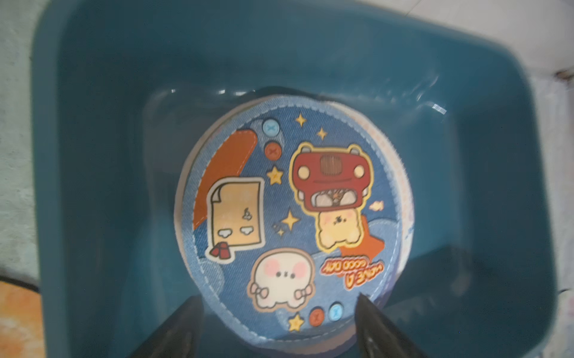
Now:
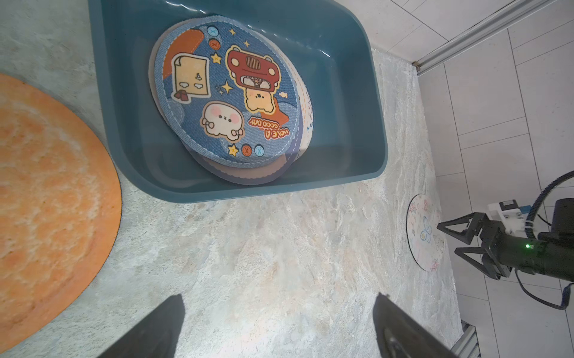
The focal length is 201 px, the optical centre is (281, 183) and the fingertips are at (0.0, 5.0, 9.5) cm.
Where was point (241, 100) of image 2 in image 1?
[311, 235]
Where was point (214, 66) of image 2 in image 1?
[272, 190]
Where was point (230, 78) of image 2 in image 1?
[295, 203]
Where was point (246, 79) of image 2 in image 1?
[319, 197]
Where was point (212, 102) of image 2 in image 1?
[266, 254]
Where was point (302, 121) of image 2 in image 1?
[402, 235]
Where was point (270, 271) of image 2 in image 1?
out of view
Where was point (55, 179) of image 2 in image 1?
out of view
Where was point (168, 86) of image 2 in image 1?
[201, 240]
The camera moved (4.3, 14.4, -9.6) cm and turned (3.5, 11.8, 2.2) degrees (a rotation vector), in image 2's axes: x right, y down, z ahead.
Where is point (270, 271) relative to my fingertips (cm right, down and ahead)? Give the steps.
Match in image 1: out of view, so can't triangulate
Estimated depth ≈ 26.6 cm
Right of the camera ≈ -1.4 cm
Down from the camera ≈ 10.8 cm
From the fingertips = (right, down, depth) - fingertips = (-1.4, 10.8, 26.6) - (0.0, 5.0, 9.5) = (-1.4, 5.8, 17.1) cm
Between the fingers? no
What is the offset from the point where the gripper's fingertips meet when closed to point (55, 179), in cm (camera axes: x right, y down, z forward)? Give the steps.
Match in image 1: out of view, so can't triangulate
Estimated depth ≈ 16.7 cm
Right of the camera = (x - centre x) · depth / focal length = (55 - 281) · 16.7 / 201 = -18.8 cm
Down from the camera = (y - centre y) · depth / focal length = (179 - 183) · 16.7 / 201 = -0.3 cm
From the fingertips = (right, down, depth) - fingertips = (-18.8, -0.3, 16.7) - (0.0, 5.0, 9.5) = (-18.8, -5.3, 7.2) cm
Between the fingers? no
